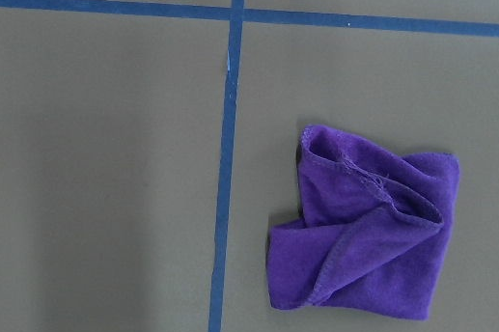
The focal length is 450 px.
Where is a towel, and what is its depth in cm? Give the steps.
Location: (365, 248)
Opposite edges: (343, 306), (380, 146)
Span in the image = √((380 - 343)² + (306 - 146)²) = 164 px
Real span ≈ 12.3 cm
Distance from the camera = focal length · real span / span in the image = 450 · 12.3 / 164 = 33.8 cm
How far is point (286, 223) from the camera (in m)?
0.346
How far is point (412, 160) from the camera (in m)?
0.339
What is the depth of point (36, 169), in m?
0.356
